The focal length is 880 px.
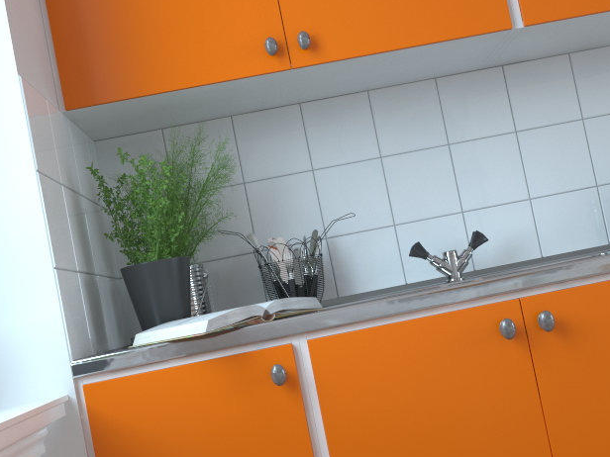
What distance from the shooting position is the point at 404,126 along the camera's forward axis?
7.77 ft

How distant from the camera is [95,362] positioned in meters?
1.63

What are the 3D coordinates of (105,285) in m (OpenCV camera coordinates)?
(-0.48, 0.14, 2.09)

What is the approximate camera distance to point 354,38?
2017 millimetres

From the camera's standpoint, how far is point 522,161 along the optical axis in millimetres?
2373

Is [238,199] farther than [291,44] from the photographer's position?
Yes

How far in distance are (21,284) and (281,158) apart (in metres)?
0.90

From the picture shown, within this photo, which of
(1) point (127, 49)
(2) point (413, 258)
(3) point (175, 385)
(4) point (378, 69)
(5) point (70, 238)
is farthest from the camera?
(2) point (413, 258)

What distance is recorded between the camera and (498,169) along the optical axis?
7.76ft

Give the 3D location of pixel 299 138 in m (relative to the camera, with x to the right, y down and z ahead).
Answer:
(-0.01, -0.24, 2.36)

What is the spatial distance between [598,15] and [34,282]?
140 centimetres

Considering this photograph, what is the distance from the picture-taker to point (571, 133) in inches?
93.7

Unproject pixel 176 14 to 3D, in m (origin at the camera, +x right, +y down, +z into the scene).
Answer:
(-0.29, -0.49, 2.01)

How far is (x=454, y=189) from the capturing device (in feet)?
7.74

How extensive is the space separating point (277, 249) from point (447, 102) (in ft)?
2.00

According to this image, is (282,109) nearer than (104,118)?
No

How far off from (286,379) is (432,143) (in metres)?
0.97

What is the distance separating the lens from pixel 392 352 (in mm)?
1647

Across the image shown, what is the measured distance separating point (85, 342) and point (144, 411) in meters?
0.23

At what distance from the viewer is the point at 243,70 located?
2.00 meters

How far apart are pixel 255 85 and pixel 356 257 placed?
0.54m

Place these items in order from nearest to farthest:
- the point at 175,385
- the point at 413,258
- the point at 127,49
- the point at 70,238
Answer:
the point at 175,385 → the point at 70,238 → the point at 127,49 → the point at 413,258

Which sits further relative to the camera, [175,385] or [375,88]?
[375,88]
